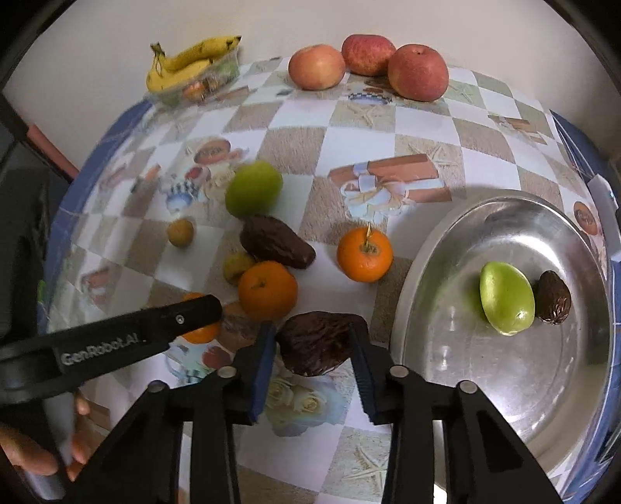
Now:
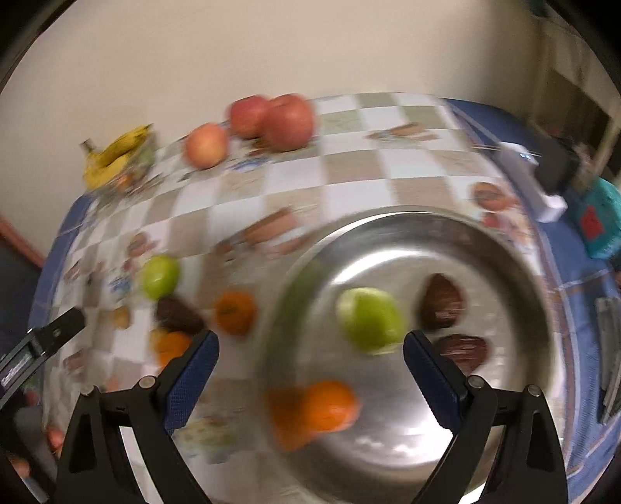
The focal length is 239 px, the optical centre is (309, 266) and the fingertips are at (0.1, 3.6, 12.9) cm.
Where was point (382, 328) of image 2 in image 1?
[520, 308]
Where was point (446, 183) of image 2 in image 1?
[559, 191]
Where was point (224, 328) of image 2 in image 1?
[345, 271]
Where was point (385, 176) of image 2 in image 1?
[514, 161]
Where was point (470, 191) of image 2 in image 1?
[573, 206]
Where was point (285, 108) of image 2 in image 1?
[423, 57]
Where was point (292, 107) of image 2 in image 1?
[430, 58]
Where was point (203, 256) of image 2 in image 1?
[314, 178]
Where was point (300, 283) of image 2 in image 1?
[450, 240]
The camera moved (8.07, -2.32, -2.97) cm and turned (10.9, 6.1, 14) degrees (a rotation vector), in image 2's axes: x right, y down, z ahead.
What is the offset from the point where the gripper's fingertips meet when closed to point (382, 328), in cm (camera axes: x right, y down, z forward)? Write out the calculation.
In image 1: (520, 308)
Lens distortion: too large to triangulate
Estimated depth ≈ 14.0 cm
Right of the camera ≈ 4.5 cm
Down from the camera ≈ 3.9 cm
Offset = (right, down, depth) − fingertips = (4.5, 3.9, 14.0) − (0.1, 3.6, 12.9) = (4.4, 0.3, 1.1) cm
Between the fingers? maybe
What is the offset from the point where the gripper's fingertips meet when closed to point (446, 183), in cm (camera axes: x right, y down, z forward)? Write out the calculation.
In image 1: (559, 191)
Lens distortion: too large to triangulate
Estimated depth ≈ 20.8 cm
Right of the camera ≈ 14.3 cm
Down from the camera ≈ -8.6 cm
Offset = (right, down, depth) − fingertips = (14.3, -8.6, 20.8) − (0.1, 3.6, 12.9) = (14.2, -12.2, 7.9) cm
Between the fingers? no
